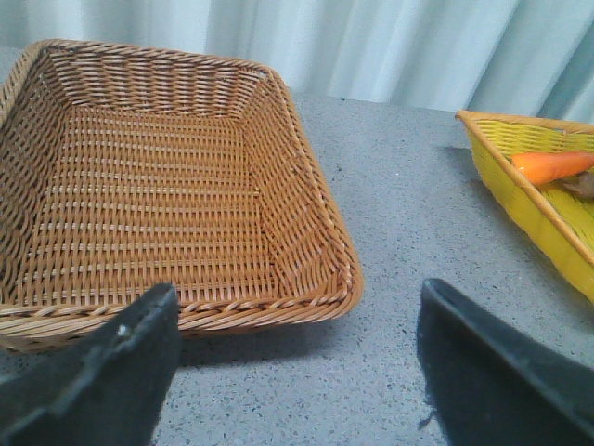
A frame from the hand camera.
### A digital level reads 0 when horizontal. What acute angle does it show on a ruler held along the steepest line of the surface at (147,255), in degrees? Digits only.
4

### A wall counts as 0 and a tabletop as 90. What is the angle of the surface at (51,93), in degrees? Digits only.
24

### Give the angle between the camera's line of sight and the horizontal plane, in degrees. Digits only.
39

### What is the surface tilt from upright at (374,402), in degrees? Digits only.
90

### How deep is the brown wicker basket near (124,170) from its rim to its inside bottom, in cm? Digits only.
5.3

